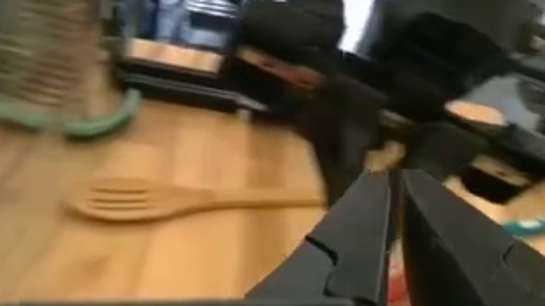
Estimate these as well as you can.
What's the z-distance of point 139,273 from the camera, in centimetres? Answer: 45.4 cm
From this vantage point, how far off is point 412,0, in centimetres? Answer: 25.9 cm
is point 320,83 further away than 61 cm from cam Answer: No
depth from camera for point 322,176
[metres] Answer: 0.291 m
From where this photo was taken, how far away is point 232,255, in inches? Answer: 19.3 in
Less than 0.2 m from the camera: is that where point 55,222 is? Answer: No
